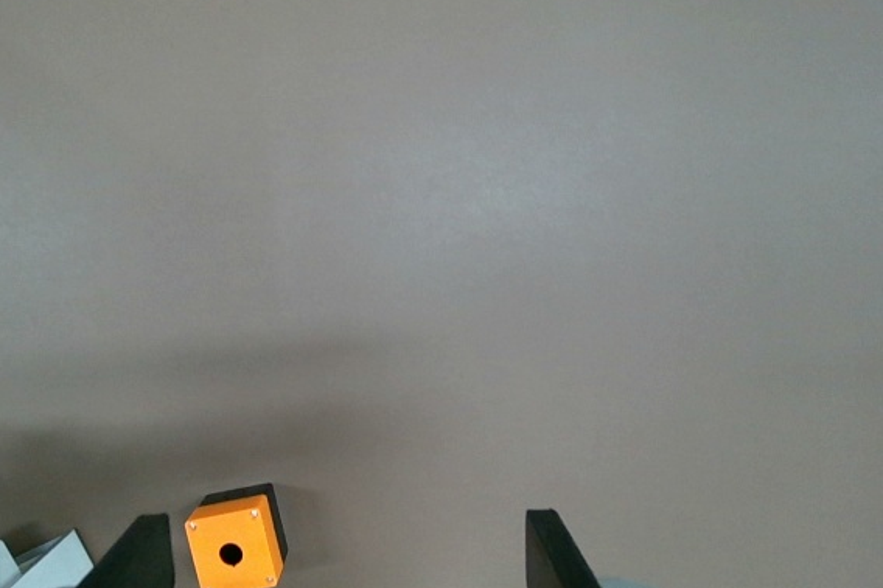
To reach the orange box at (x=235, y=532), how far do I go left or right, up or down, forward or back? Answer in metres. left: 0.127 m, down: 0.195 m, forward: 0.367 m
